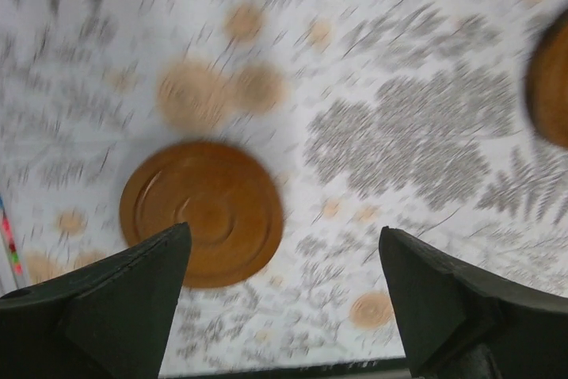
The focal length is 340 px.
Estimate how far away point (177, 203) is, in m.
0.227
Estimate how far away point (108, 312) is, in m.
0.081
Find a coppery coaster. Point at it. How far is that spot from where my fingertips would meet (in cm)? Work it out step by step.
Where the fingertips would meet: pixel (285, 236), depth: about 14.9 cm
Coppery coaster: pixel (201, 185), depth: about 22.7 cm
Forward = object depth - fingertip depth = 22.7 - 14.9 = 7.8 cm
Right of the fingertips: about -5.7 cm
Down from the fingertips: about -2.4 cm
Total distance = sqrt(forward^2 + right^2 + down^2) = sqrt(7.8^2 + (-5.7)^2 + (-2.4)^2) = 10.0 cm
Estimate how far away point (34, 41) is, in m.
0.190
